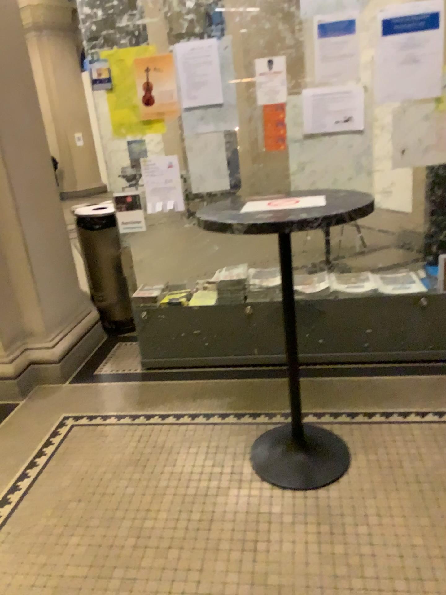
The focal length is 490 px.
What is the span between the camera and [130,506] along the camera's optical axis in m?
1.96

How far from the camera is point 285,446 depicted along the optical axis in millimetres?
2207

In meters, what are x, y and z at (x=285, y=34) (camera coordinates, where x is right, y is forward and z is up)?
(0.31, 2.36, 1.23)

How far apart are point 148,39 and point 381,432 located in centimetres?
222

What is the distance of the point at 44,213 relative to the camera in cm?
312

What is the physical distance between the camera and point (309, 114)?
246 cm

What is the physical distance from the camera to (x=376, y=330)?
2.83 meters

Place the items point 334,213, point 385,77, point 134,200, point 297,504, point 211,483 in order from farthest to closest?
point 134,200 → point 385,77 → point 211,483 → point 297,504 → point 334,213

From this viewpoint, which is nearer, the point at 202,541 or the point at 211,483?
the point at 202,541

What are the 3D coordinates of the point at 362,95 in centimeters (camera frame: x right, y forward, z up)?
(69, 240, 96)

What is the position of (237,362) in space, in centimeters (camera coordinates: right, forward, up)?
(9, 300, -44)

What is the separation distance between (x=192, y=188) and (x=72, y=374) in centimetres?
141

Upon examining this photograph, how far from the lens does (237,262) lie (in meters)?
2.84

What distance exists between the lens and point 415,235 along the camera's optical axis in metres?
2.59

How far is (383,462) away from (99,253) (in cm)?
238

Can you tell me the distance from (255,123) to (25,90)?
1.45 m

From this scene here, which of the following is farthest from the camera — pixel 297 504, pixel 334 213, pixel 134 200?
pixel 134 200

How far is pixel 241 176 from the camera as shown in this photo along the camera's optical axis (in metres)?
2.66

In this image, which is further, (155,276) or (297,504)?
(155,276)

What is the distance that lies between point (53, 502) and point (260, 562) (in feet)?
2.98

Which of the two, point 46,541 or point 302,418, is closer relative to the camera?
point 46,541

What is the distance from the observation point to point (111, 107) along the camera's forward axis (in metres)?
2.63

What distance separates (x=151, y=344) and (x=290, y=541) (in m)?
1.59
